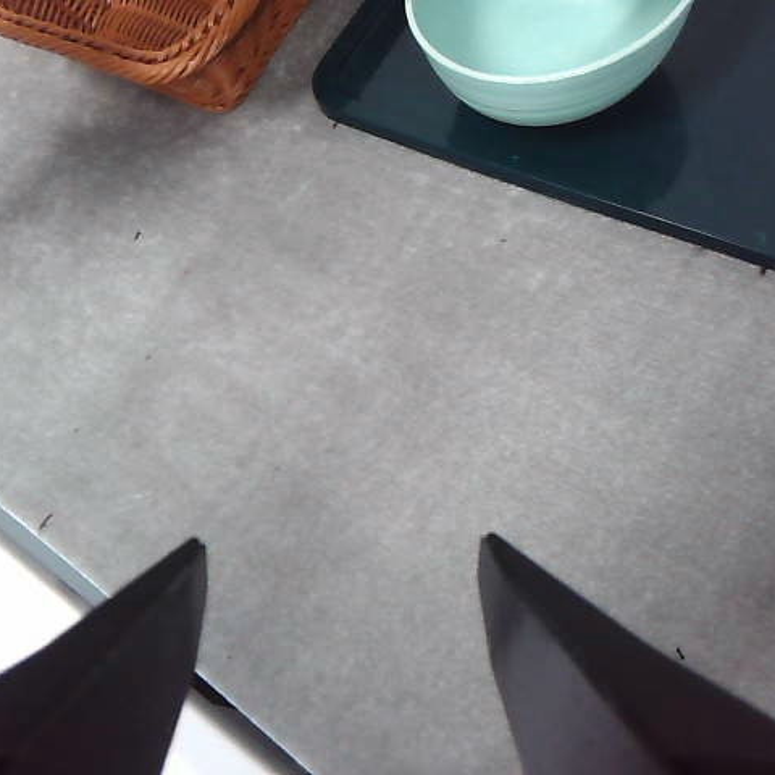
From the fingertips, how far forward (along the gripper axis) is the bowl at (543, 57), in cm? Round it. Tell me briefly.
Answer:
Approx. 28 cm.
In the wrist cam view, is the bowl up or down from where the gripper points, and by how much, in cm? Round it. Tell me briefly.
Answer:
9 cm up relative to the gripper axis.
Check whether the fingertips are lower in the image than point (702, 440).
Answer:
Yes.
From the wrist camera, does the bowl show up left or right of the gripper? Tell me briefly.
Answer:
Right.
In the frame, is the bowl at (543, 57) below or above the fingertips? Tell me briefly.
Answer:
The bowl at (543, 57) appears above the fingertips in the frame.
